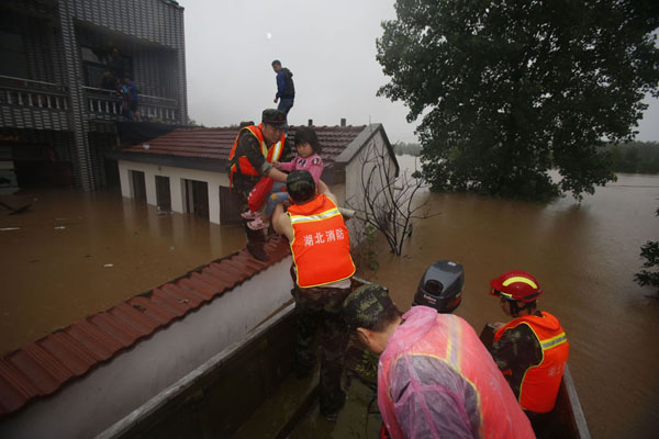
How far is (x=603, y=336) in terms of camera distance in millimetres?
4555

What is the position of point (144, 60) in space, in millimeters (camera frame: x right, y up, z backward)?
(-8588, 7364, -12828)

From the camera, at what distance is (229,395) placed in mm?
2150

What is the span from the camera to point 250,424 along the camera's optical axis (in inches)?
92.6

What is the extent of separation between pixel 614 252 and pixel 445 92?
32.5ft

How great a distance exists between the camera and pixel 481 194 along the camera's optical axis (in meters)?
16.0

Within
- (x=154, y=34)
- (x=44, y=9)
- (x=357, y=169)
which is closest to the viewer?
(x=357, y=169)

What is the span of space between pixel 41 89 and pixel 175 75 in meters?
4.96

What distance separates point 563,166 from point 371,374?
1657 centimetres

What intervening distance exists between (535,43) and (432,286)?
51.5 ft

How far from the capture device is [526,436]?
3.88 ft

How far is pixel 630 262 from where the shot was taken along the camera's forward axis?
24.6 ft

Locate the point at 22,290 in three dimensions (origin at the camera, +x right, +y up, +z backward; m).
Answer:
(-5.17, -1.19, -4.66)

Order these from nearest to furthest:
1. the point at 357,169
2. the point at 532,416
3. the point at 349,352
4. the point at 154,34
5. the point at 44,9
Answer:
the point at 532,416
the point at 349,352
the point at 357,169
the point at 44,9
the point at 154,34

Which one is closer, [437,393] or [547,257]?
[437,393]

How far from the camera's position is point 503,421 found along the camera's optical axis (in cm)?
111

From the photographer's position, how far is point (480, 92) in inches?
540

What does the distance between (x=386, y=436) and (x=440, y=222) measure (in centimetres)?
1015

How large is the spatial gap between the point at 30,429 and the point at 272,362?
5.29ft

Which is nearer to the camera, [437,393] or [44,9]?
[437,393]

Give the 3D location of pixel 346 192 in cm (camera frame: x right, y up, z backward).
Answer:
(41, 65, -672)

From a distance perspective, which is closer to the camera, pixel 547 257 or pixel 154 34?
pixel 547 257

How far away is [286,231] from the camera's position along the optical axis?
2439 millimetres
